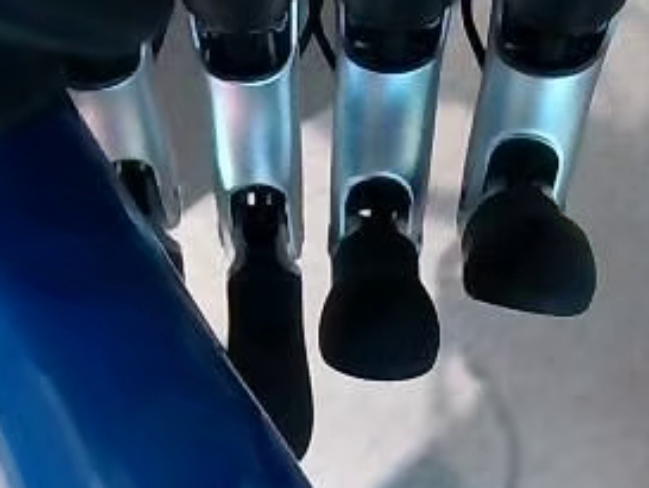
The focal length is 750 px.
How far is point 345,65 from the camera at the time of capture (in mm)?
133

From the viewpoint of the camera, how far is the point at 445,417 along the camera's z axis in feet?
1.32

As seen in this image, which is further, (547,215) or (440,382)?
(440,382)

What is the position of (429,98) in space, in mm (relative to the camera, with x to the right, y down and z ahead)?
(18, -24, 136)

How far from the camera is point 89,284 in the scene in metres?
0.09

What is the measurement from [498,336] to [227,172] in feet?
1.00

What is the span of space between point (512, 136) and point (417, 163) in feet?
0.06

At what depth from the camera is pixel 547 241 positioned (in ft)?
0.41

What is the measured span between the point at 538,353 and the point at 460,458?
7.1 cm

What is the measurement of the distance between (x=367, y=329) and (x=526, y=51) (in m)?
0.05

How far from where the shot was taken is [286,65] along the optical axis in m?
0.13

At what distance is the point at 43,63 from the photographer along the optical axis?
0.08m

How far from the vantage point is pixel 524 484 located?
391mm

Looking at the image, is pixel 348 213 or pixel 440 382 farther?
pixel 440 382

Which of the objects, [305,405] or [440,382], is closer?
[305,405]

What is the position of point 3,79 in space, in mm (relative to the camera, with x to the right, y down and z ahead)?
(-31, -16, 76)

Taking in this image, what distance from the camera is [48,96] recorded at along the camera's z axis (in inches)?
3.43
